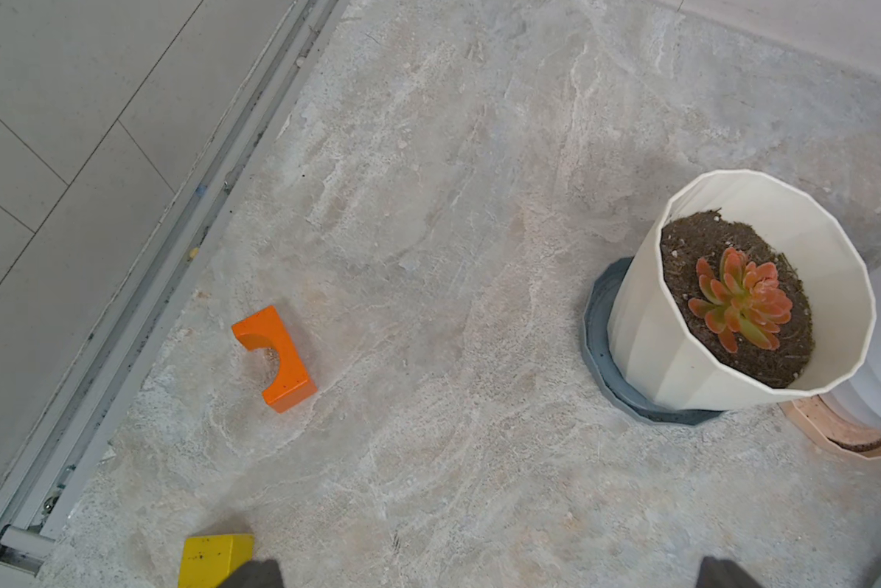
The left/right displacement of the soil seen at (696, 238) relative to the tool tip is 14 cm to the right.
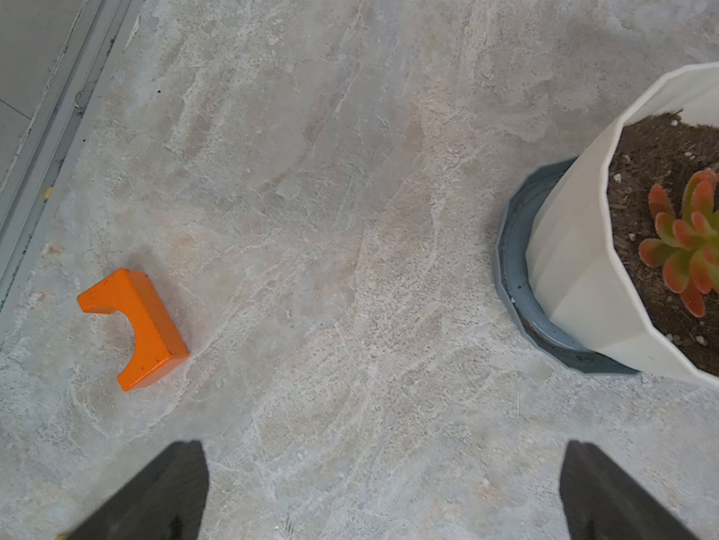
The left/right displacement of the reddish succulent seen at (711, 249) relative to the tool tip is 15 cm to the right.
